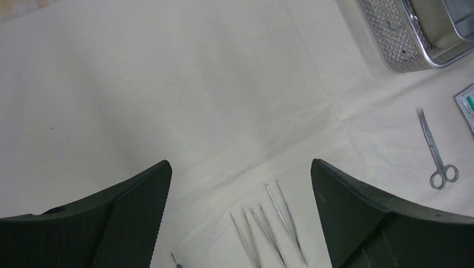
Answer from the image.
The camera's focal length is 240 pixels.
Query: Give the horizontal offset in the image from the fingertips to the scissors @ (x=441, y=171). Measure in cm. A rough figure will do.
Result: Close to 33 cm right.
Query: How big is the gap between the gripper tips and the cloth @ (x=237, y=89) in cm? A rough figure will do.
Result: It's 20 cm.
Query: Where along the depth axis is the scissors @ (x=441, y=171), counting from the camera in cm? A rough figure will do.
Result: Approximately 39 cm.
